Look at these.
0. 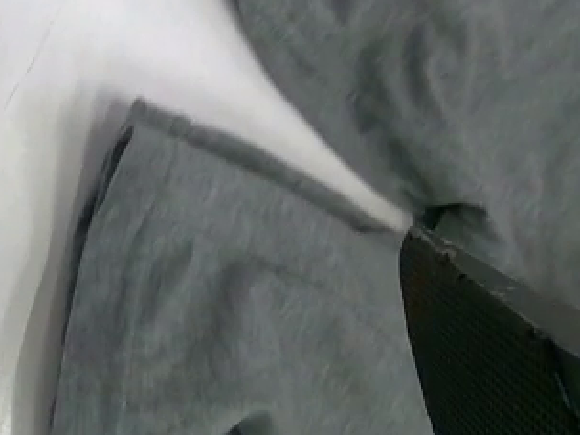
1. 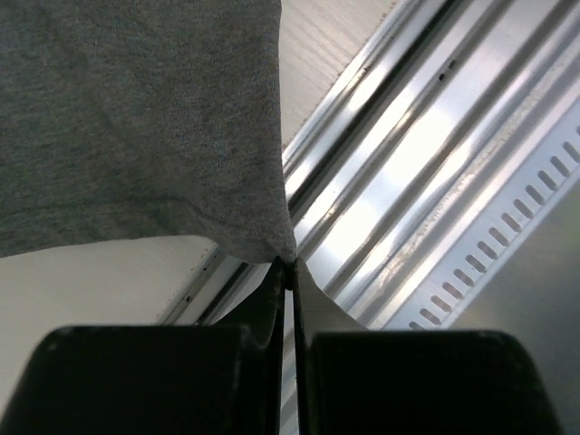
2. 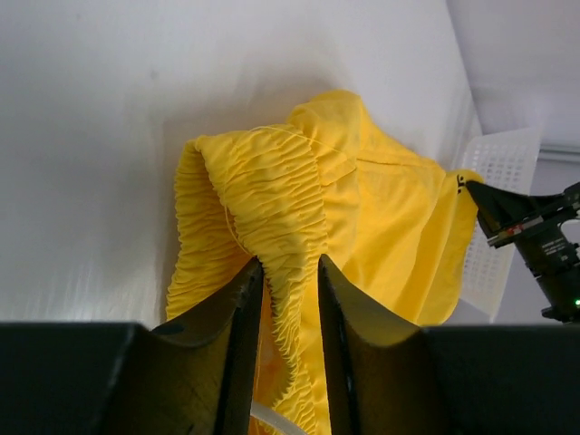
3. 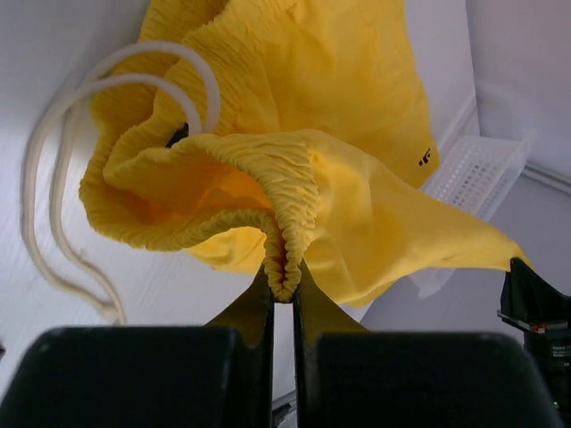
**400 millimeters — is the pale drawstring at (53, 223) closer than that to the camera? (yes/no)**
Yes

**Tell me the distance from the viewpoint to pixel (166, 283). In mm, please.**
293

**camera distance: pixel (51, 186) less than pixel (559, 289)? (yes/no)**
Yes

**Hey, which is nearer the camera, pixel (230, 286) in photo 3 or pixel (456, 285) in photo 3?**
pixel (230, 286) in photo 3

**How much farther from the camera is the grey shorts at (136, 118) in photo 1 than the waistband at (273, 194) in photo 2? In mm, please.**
23

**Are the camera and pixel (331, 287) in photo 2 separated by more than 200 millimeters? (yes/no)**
No

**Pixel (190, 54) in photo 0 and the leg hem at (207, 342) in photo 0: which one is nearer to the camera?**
leg hem at (207, 342) in photo 0

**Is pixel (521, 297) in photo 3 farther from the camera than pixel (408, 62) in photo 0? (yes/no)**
Yes

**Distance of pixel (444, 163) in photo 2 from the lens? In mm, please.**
519

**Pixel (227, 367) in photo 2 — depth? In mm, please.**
72

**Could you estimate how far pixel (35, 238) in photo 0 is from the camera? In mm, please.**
231

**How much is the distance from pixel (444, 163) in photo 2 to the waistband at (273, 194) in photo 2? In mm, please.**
449

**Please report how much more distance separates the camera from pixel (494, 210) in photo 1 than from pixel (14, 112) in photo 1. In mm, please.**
56

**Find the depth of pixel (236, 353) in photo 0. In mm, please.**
233

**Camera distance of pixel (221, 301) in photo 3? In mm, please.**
368

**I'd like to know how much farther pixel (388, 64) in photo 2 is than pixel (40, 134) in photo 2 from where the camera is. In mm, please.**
188

